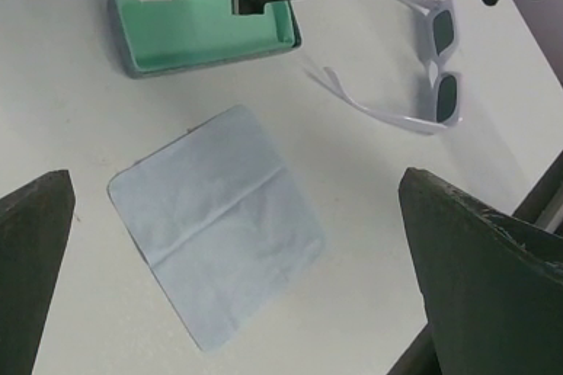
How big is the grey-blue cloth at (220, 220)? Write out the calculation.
Real size ≈ 13.2 cm
Opposite edges: (175, 145), (267, 299)
Size in pixels = sqrt((267 - 175)^2 + (299 - 145)^2) = 179 px
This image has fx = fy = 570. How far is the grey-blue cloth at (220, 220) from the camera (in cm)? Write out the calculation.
Distance from the camera = focal length * real size / size in pixels = 570 * 13.2 / 179 = 42.0 cm
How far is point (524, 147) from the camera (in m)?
0.653
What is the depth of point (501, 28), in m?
0.704
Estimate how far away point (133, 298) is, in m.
0.364
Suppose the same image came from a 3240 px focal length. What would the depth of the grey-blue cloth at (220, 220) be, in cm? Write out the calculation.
Distance from the camera = focal length * real size / size in pixels = 3240 * 13.2 / 179 = 238.9 cm
